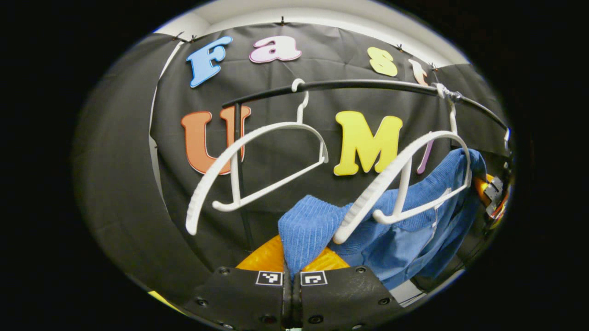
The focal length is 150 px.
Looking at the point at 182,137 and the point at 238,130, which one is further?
the point at 182,137

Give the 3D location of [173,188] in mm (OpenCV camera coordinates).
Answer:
(-560, 106, 503)

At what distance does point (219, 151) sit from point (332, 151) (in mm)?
424

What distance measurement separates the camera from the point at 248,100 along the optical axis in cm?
25.9

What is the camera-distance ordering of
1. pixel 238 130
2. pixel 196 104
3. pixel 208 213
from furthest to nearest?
pixel 208 213 → pixel 196 104 → pixel 238 130

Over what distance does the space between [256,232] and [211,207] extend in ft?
0.75

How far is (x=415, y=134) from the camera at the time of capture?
54.7 cm

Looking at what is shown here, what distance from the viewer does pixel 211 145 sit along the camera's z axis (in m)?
0.49

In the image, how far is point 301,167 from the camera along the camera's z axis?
54.5 cm

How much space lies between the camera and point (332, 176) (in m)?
0.56

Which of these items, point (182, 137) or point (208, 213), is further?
point (208, 213)

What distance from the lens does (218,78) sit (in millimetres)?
430

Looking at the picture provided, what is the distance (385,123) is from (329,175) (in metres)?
0.36

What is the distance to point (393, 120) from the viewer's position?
20.37 inches

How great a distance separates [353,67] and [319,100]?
0.928ft

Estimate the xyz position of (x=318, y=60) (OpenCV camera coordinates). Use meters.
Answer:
(0.099, -0.508, 0.449)

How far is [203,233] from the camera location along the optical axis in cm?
55.5

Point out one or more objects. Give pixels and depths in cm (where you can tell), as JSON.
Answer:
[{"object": "black rail", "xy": [359, 84], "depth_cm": 15.9}, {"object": "empty hanger", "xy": [248, 165]}, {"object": "white hanger", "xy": [404, 179]}, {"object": "garment", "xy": [404, 230]}]
